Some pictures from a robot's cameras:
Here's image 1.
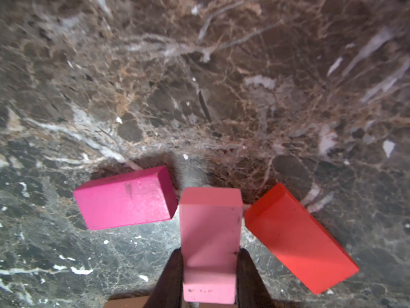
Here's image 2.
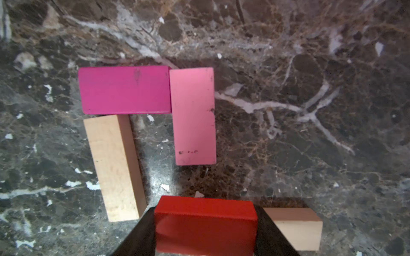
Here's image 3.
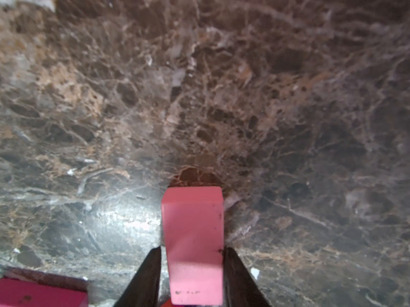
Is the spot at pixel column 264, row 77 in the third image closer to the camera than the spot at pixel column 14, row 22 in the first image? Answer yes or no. yes
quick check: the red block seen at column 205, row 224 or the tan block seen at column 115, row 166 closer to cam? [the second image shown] the red block
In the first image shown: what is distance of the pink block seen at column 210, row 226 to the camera approximately 7.9 cm
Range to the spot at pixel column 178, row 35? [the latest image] approximately 7.2 cm
